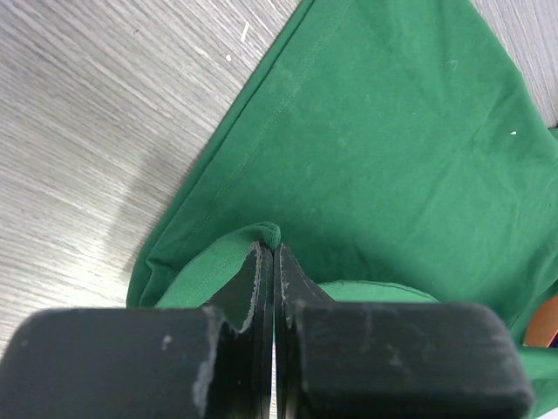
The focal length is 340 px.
What's the length of the vector from the spot at x=146, y=396 to the spot at x=361, y=283 in inches? Tell me briefly.
Answer:
I'd say 10.7 inches.
How far is the spot at x=21, y=107 to the spot at x=317, y=74 in inches? Tell me briefly.
Answer:
I get 6.5 inches.
distance from camera to the spot at x=538, y=178 in inches? Tell me briefly.
Answer:
16.8 inches or so.
Based on this photo, what's the distance between the spot at x=540, y=161 and the spot at x=538, y=178 in inches? Tell me briefly.
Answer:
Roughly 1.4 inches in a straight line.
quick q: the spot at x=349, y=127 farther from cam than the spot at x=21, y=107?
Answer:
yes
Please report the distance between the lens and the spot at x=146, y=396. I need it in inches. Tell me briefly.
Answer:
Roughly 1.2 inches from the viewpoint.
Can you tell how far the spot at x=540, y=161 is from the camera in inches? Tell me briefly.
Answer:
Roughly 15.8 inches.
